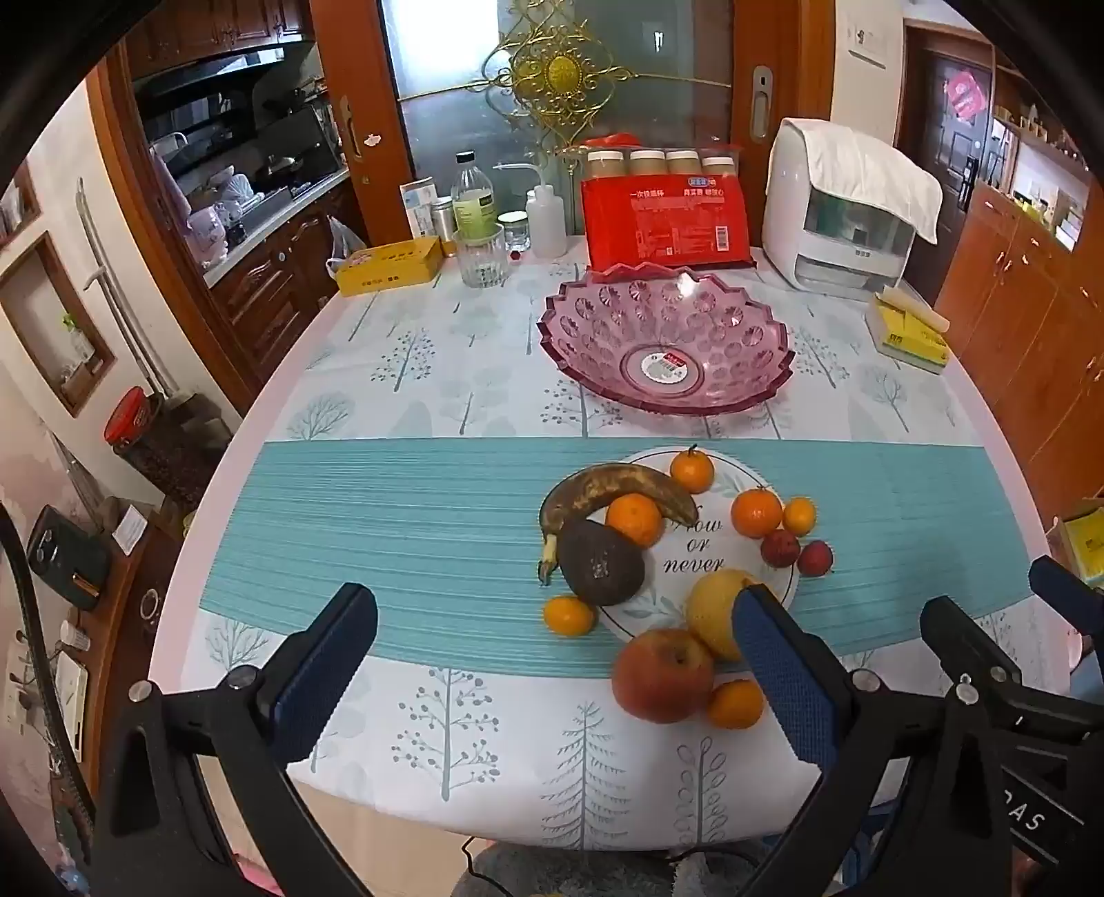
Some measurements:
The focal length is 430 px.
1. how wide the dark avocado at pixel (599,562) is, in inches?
2.7 in
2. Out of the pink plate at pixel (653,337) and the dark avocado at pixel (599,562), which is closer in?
the dark avocado
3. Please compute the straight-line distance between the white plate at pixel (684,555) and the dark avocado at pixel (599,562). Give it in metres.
0.092 m
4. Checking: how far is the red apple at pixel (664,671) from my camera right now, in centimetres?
23.8 cm
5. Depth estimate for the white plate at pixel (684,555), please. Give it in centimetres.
34.0 cm
